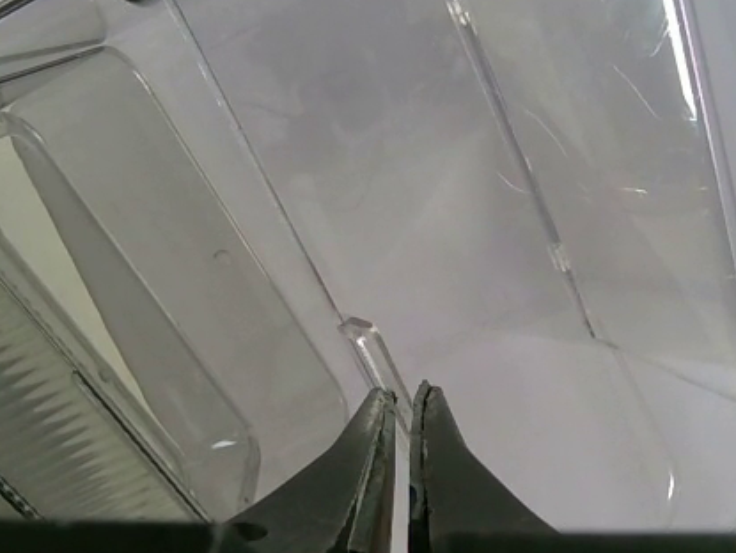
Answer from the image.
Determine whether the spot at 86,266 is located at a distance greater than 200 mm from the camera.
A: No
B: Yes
B

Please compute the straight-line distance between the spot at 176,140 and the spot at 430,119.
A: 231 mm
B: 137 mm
B

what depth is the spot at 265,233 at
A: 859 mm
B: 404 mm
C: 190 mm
B

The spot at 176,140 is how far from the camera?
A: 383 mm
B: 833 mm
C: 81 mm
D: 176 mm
A

